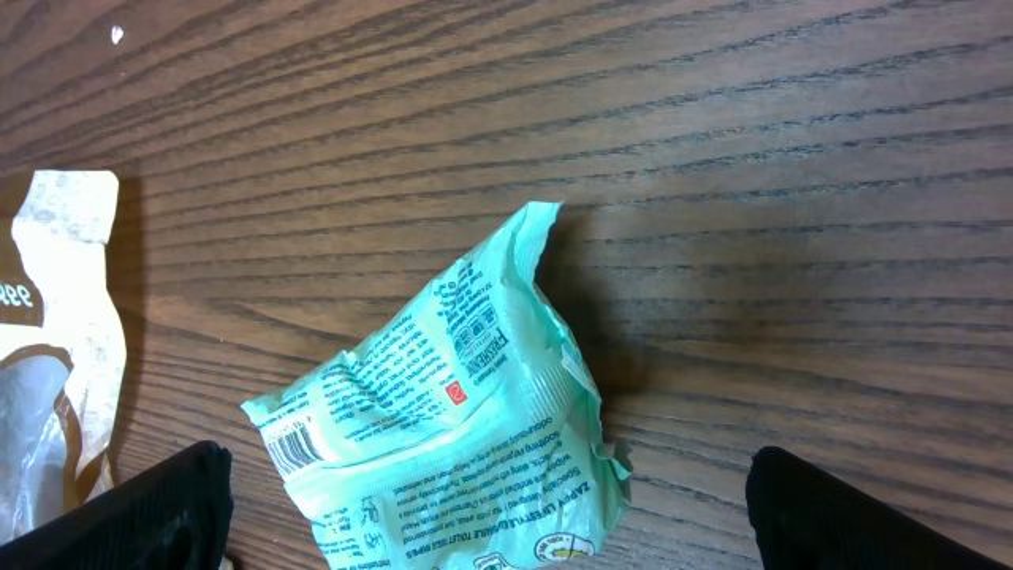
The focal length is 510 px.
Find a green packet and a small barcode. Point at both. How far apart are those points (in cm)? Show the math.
Green packet: pixel (448, 467), depth ≈ 12.0 cm
Small barcode: pixel (293, 452), depth ≈ 14.1 cm
Difference in the image plane ≈ 4.5 cm
Depth difference = 14.1 − 12.0 = 2.1 cm
Straight-line distance = √(difference in the image plane² + depth difference²) = √(4.5² + 2.1²) = 5.0 cm
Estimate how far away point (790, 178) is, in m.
0.12
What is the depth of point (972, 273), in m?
0.11
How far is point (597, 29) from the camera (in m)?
0.13
